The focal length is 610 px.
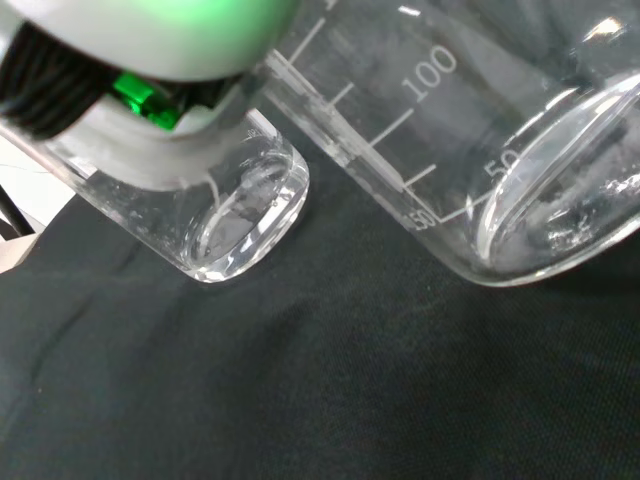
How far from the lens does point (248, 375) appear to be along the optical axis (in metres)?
0.17

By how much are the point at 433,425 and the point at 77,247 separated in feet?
1.06

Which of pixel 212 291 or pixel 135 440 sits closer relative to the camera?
pixel 135 440

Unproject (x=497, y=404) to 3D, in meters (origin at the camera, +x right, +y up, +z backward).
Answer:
(0.032, -0.030, -0.113)

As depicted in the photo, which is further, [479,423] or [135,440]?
[135,440]

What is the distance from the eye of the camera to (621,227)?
0.12m

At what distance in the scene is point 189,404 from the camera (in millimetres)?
183

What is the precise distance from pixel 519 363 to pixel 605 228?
0.03 metres

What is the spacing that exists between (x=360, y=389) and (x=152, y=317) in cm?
12.7

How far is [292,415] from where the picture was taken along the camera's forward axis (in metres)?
0.15

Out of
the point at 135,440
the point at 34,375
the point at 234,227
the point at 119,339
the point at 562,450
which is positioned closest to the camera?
the point at 562,450

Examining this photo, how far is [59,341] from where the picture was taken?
295 mm

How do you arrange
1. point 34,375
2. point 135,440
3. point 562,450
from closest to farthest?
point 562,450, point 135,440, point 34,375

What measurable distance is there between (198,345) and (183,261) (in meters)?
0.04

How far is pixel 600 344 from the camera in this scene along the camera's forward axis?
10.7 cm

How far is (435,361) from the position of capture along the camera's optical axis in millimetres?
130

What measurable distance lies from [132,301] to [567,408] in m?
0.20

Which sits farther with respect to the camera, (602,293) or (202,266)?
(202,266)

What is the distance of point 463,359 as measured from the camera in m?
0.12

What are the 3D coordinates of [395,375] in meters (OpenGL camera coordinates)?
(0.016, -0.030, -0.135)

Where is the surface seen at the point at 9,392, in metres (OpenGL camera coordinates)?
(-0.150, -0.073, -0.296)

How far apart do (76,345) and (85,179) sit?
0.11 metres

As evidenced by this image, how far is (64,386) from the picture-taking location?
0.26 metres
